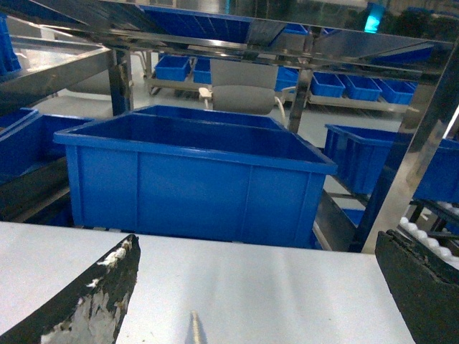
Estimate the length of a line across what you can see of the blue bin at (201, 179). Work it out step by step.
Real size ≈ 42.4 cm
Opposite edges: (68, 165), (321, 193)
Apparent size = √((321 - 68)² + (193 - 165)²) = 255 px
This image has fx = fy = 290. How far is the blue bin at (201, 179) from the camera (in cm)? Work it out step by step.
Depth = focal length × real size / apparent size = 290 × 42.4 / 255 = 48.2 cm
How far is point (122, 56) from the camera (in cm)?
97.5
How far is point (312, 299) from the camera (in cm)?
37.8
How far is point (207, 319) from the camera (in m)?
0.335
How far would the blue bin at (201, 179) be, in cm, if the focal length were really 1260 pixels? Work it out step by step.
Depth = focal length × real size / apparent size = 1260 × 42.4 / 255 = 209.5 cm
